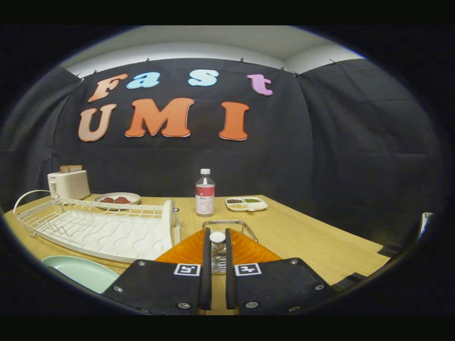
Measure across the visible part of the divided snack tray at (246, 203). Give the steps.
True span ≈ 16.7 cm
Edges: (225, 204), (267, 204)
Span in the image = 267 - 225 = 42 px
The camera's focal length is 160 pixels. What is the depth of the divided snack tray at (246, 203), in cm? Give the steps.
Depth = focal length × true span / span in the image = 160 × 16.7 / 42 = 63.6 cm
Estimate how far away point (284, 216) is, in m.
0.475
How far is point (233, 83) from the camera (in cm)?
73.5
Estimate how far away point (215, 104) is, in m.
0.737
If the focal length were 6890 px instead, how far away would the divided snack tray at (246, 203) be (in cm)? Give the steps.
Depth = focal length × true span / span in the image = 6890 × 16.7 / 42 = 2739.6 cm
